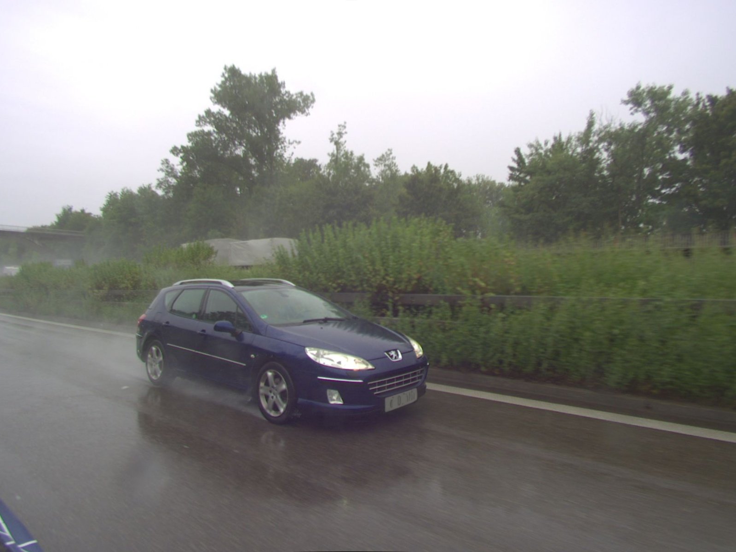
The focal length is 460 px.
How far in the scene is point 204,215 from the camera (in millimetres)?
56576

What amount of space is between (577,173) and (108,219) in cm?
7662

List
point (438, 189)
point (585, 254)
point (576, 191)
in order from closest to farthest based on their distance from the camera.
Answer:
point (585, 254), point (576, 191), point (438, 189)

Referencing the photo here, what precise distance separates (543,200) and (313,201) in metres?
20.6

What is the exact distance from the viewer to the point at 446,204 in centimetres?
3299

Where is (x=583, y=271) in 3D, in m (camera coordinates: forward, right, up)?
(6.89, 3.19, 0.07)

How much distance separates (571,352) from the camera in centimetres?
609

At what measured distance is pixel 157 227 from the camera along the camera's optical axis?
228ft

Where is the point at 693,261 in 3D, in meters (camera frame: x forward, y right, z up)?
(6.61, 4.58, 0.20)

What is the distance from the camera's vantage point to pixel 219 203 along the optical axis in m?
57.4

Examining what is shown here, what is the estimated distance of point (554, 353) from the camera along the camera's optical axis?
6.12m

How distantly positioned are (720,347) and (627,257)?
2323 millimetres

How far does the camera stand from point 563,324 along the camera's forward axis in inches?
242

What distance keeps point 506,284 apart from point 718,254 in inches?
109

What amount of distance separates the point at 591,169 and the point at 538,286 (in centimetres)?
2353

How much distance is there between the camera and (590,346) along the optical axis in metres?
5.89

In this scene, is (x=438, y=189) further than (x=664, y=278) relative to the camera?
Yes

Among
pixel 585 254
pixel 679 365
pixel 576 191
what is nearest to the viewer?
pixel 679 365

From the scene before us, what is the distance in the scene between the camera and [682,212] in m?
25.1

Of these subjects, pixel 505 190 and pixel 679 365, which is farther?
pixel 505 190

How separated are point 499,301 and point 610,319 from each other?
1617 millimetres

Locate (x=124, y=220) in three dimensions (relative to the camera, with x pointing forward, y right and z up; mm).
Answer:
(72862, -39225, 8782)

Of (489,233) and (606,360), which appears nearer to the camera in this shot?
(606,360)
